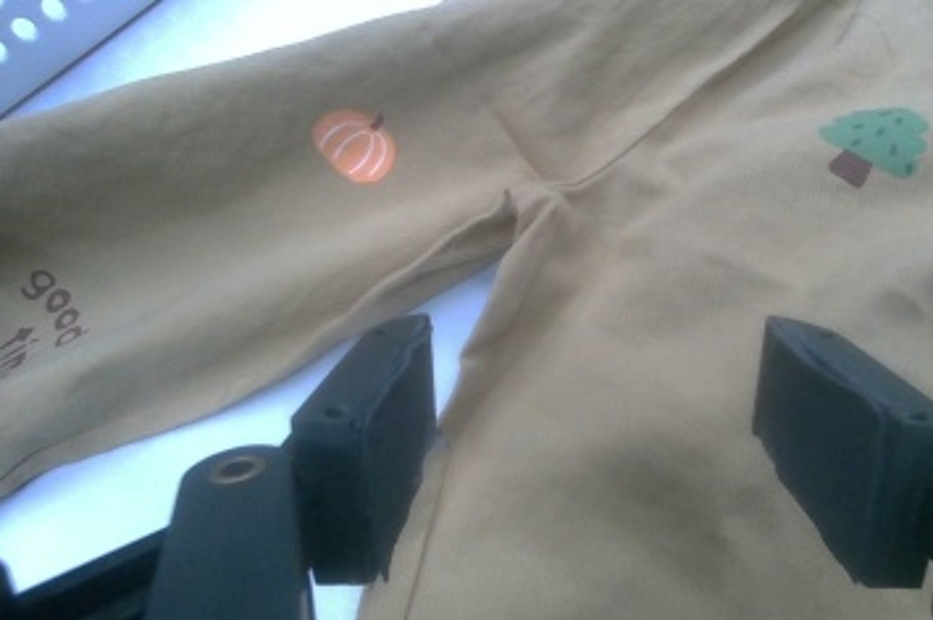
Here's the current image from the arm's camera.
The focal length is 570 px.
Input: Does the orange pumpkin at (353, 145) fit in 0.01 m of space side to side?
Output: No
Input: Estimate the real-world distance between the orange pumpkin at (353, 145) and the green tree at (879, 143).
Output: Roughly 0.168 m
